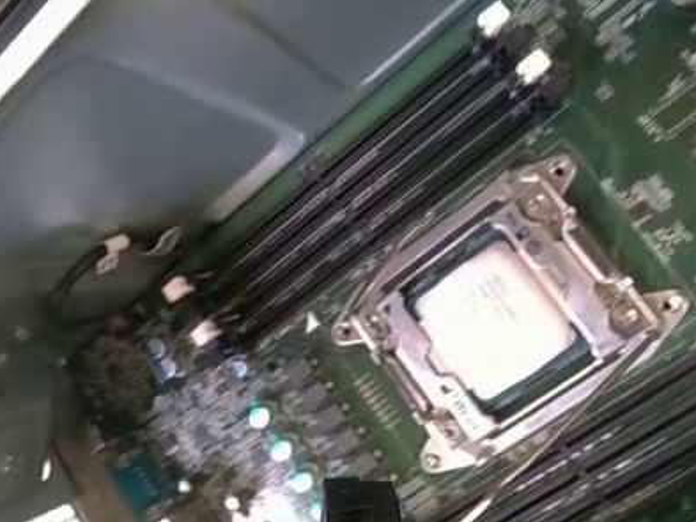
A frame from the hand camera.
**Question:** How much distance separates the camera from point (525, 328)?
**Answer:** 23.3 centimeters

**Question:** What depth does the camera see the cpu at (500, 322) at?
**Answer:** 23.5 centimeters

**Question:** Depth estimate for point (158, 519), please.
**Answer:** 26.8 centimeters

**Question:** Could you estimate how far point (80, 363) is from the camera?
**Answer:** 29.4 centimeters

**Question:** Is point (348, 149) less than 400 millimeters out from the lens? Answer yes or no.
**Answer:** yes

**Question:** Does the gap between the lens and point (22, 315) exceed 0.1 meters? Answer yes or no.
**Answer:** yes

